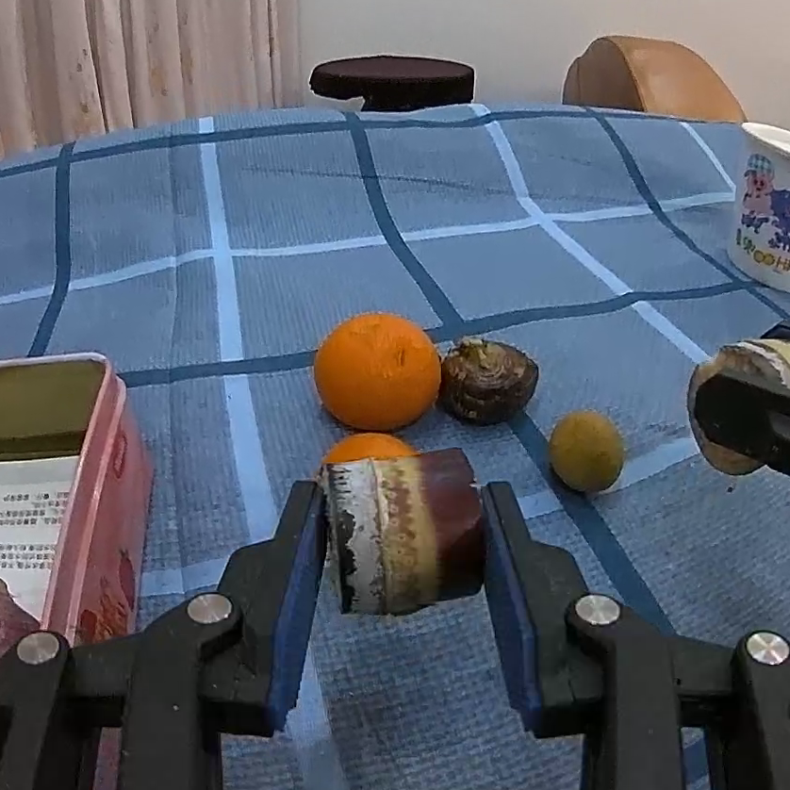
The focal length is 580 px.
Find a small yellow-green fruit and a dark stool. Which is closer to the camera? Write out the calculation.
Small yellow-green fruit: at (586, 451), depth ≈ 18.8 cm
Dark stool: at (392, 85), depth ≈ 190.5 cm
Comparison: 18.8 < 190.5
Closer: small yellow-green fruit
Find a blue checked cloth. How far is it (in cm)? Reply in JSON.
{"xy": [199, 255], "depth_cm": 32.2}
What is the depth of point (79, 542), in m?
0.125
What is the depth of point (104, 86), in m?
1.227
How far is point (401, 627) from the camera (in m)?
0.153
